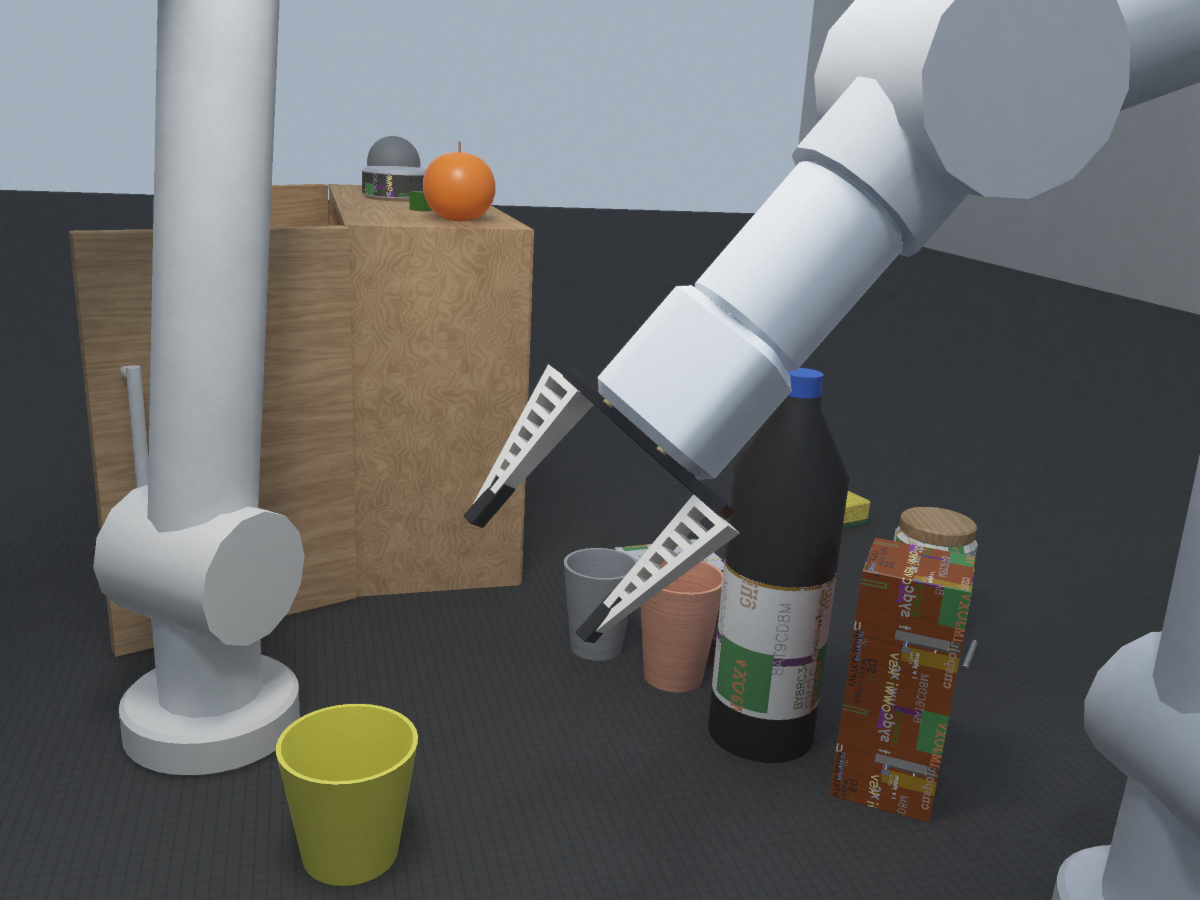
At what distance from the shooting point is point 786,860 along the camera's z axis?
0.72m

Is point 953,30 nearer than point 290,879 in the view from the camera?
Yes

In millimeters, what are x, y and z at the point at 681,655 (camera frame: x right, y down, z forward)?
(71, 180, 906)

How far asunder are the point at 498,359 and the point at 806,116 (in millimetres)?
4941

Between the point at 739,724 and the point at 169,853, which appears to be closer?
the point at 169,853

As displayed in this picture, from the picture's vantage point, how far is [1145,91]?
45.1 centimetres

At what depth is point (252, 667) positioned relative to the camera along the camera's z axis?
803 millimetres

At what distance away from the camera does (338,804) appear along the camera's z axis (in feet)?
2.10

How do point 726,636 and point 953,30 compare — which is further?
point 726,636

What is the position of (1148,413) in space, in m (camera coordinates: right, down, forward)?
(1.041, -0.069, 1.963)

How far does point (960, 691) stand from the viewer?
95.1cm

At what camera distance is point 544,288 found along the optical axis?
293.6cm

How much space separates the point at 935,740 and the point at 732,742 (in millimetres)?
163

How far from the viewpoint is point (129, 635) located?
0.92 m

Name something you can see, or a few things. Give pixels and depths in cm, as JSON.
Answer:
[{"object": "box", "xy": [901, 676], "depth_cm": 74.4}]

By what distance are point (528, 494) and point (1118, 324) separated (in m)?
2.21

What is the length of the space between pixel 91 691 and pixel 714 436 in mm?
677

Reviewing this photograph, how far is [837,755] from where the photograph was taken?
2.559 ft
